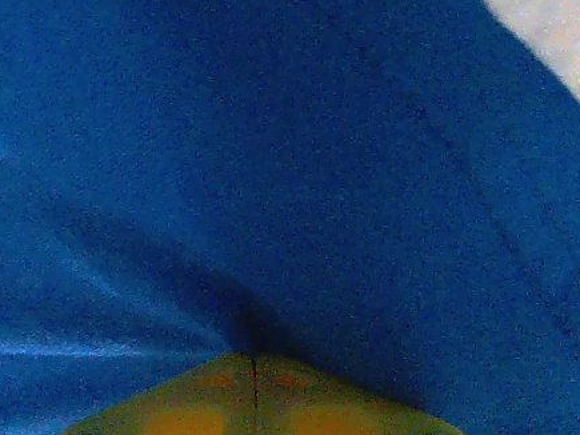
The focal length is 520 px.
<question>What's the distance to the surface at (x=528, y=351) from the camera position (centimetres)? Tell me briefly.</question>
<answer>8.9 cm or so.</answer>
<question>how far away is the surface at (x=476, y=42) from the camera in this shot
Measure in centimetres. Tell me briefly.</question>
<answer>I'd say 6.8 cm.</answer>
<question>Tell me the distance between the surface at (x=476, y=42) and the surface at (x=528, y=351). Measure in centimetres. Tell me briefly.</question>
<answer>Close to 5.1 cm.</answer>
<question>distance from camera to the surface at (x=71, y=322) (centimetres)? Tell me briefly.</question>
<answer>It's about 9.7 cm away.</answer>
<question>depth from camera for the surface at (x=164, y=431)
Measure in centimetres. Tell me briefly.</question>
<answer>Depth: 6.6 cm.</answer>
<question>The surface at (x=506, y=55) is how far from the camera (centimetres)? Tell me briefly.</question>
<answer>Somewhere near 6.9 cm.</answer>
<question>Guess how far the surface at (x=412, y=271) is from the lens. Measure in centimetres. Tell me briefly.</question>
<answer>About 8.4 cm from the camera.</answer>
